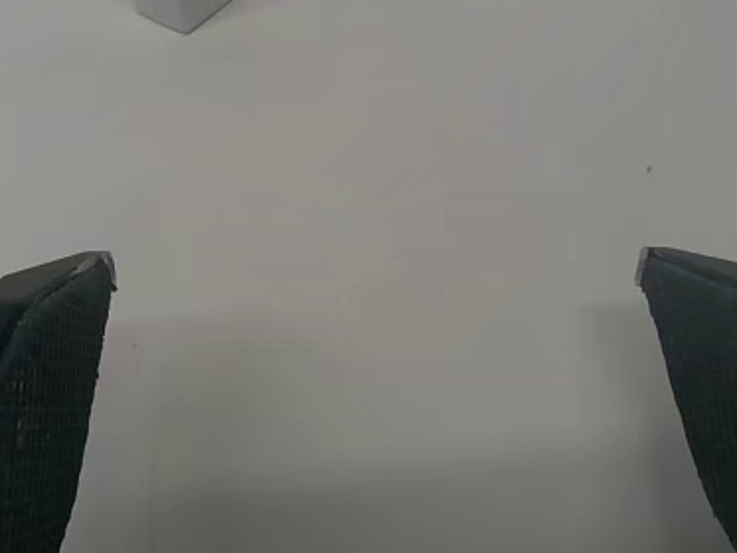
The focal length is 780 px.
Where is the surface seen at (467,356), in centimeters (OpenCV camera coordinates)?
(1.4, 1.2, 11.7)

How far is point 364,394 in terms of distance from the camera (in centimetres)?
11.6

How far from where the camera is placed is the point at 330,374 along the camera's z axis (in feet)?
0.385

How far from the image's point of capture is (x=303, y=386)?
0.379 ft

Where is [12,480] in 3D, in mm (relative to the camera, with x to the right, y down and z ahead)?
(-31, 18, 68)

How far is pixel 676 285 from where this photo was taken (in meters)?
0.095

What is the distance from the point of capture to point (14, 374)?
0.069m

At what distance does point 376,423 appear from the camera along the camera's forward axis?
113 millimetres

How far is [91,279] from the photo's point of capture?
91 mm

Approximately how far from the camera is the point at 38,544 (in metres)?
0.073

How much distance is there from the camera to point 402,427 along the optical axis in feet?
0.371
